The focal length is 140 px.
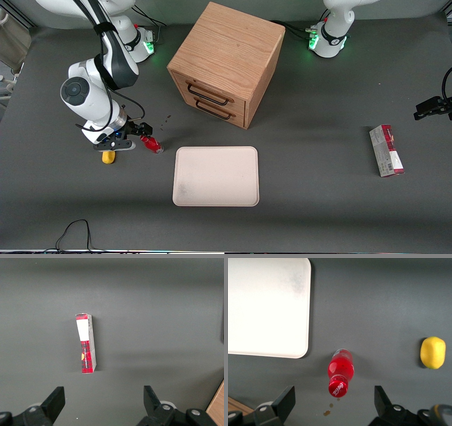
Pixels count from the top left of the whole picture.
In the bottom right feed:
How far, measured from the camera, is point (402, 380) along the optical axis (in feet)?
1.23

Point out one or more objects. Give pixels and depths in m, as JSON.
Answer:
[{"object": "bottle", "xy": [340, 371], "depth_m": 0.219}, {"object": "tray", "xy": [267, 307], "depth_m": 0.357}]

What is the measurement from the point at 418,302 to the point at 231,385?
0.57m

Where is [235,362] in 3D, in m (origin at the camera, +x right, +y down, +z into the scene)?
(-0.300, 0.056, 0.376)

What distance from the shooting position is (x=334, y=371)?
0.744 ft

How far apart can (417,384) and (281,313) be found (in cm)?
42.1

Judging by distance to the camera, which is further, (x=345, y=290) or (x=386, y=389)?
(x=386, y=389)

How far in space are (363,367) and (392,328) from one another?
0.13 m

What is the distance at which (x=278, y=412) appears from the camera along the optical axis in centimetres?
10.6

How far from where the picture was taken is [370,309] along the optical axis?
0.35 meters

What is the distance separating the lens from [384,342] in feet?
1.19

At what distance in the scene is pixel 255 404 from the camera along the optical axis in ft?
1.28

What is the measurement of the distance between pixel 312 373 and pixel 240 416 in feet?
0.94

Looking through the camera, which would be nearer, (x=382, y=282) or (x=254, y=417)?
(x=254, y=417)

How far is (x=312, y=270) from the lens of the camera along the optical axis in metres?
0.34

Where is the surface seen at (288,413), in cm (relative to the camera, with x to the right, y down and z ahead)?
(-4.9, 6.6, 12.3)

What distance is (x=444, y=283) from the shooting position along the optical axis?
1.129ft

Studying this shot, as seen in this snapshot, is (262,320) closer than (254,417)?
No
